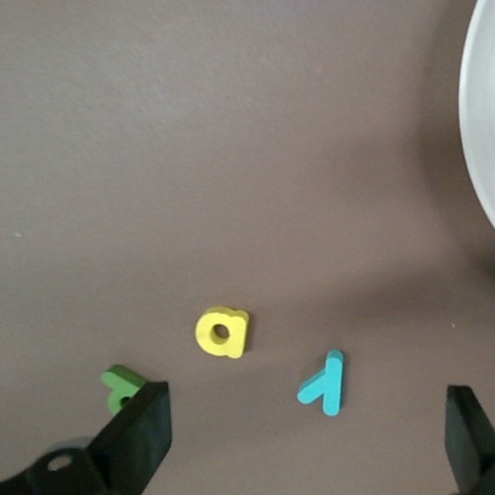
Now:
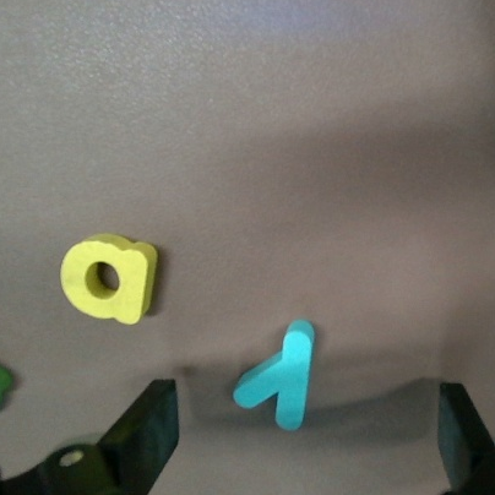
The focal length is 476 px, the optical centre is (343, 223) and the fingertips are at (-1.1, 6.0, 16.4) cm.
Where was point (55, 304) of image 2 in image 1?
[192, 349]
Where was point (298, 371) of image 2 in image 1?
[335, 380]
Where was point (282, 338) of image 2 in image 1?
[324, 361]
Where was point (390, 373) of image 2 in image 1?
[390, 377]
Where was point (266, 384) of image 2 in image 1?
[316, 388]
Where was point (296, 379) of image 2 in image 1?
[334, 385]
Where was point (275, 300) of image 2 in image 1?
[319, 340]
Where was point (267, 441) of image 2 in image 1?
[317, 423]
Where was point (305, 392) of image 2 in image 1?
[340, 392]
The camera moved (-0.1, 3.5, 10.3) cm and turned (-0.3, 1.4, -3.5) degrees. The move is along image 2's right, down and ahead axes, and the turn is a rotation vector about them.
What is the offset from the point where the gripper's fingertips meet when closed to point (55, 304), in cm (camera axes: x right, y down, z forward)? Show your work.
In image 1: (192, 349)
Lens distortion: small
With the camera's turn undone = (192, 349) rotated by (0.3, -1.4, 3.5) degrees = (172, 338)
Disparity in x = 172 − 55 = 117 px
Pixels from centre = 172 − 343 = -171 px
Depth = (focal length × move right − pixels from centre × move ahead) / disparity = (476 × (-0.1) − (-171) × 10.3) / 117 = (-47.6 − (-1761.3)) / 117 = 1713.7 / 117 = 14.6 cm
Right of the camera = (x − centre x) × depth / focal length = (55 − 343) × 14.6 / 476 = -8.8 cm
Down from the camera = (y − centre y) × depth / focal length = (304 − 223) × 14.6 / 476 = 2.5 cm
From the fingertips = (right, down, depth) − fingertips = (-8.8, 2.5, 14.6) − (-1.1, 6.0, 16.4) = (-7.7, -3.5, -1.8) cm
Would the fingertips close on that exact spot? no
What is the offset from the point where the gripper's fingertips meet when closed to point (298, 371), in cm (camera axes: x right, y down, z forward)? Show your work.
In image 1: (335, 380)
Lens distortion: small, but the point shifts too little to triangulate reliably
Depth ≈ 14.5 cm
Right of the camera = (x − centre x) × depth / focal length = (298 − 343) × 14.5 / 476 = -1.4 cm
Down from the camera = (y − centre y) × depth / focal length = (371 − 223) × 14.5 / 476 = 4.5 cm
From the fingertips = (right, down, depth) − fingertips = (-1.4, 4.5, 14.5) − (-1.1, 6.0, 16.4) = (-0.3, -1.5, -1.9) cm
Would the fingertips close on that exact spot? maybe
